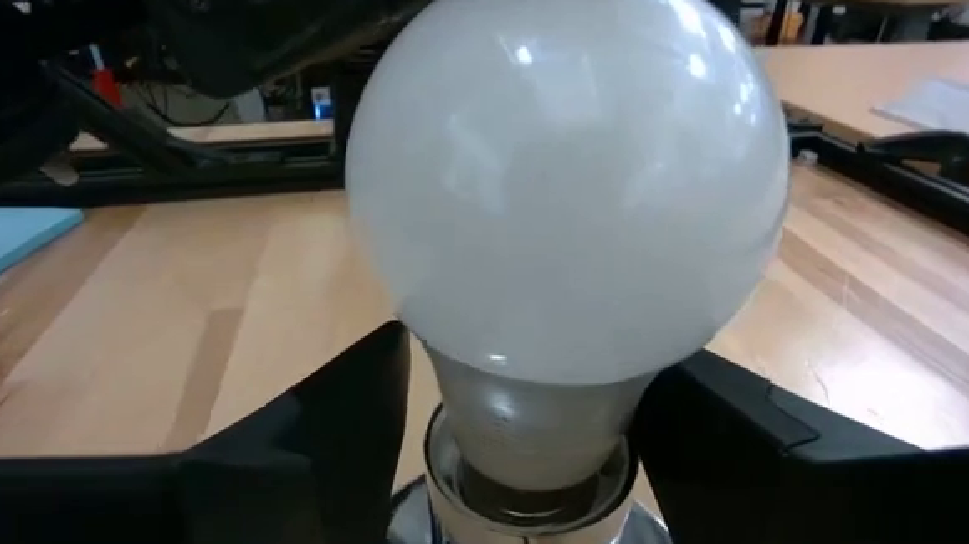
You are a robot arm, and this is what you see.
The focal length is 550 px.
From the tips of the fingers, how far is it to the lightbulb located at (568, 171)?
About 0.062 m from the lightbulb located at (568, 171).
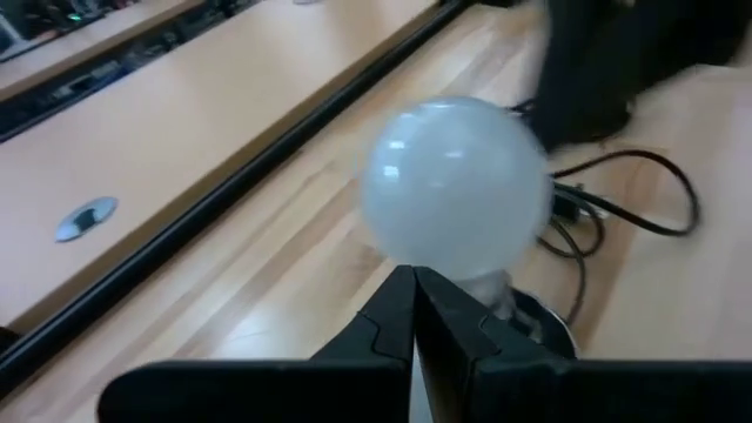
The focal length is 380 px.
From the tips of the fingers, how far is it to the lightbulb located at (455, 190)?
About 0.028 m from the lightbulb located at (455, 190).
